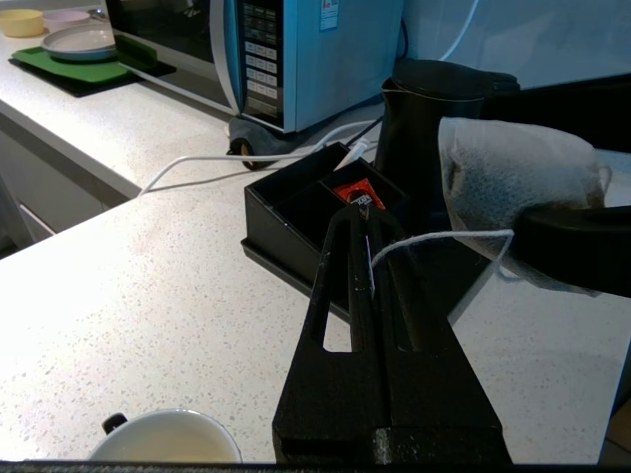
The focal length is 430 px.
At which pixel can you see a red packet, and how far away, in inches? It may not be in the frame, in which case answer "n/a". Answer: (359,192), 20.9 inches
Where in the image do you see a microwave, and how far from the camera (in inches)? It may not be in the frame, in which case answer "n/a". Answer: (307,60), 25.7 inches
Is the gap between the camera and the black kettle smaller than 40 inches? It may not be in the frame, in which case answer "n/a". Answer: Yes.
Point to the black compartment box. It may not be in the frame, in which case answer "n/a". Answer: (292,198)
